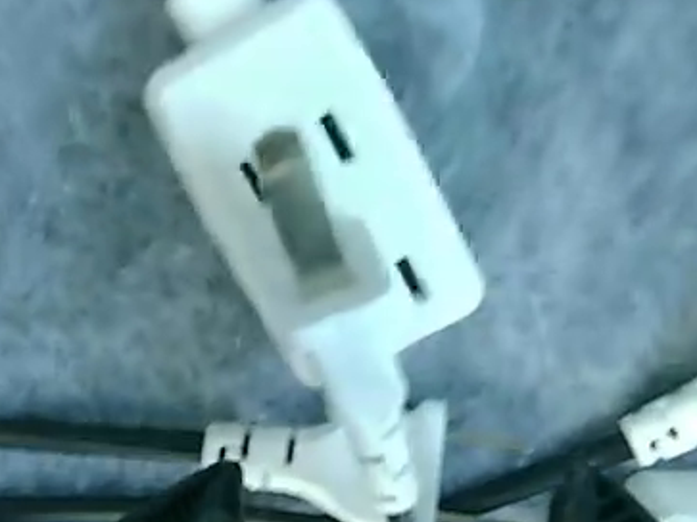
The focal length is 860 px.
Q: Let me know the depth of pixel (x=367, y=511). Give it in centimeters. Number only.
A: 13.8
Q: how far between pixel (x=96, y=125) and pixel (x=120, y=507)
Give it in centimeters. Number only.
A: 6.2
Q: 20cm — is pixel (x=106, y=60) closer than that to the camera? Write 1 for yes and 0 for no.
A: 1
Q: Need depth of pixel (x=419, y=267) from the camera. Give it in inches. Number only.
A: 4.7
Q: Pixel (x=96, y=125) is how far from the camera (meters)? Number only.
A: 0.125
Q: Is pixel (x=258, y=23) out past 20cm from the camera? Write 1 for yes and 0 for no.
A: 0
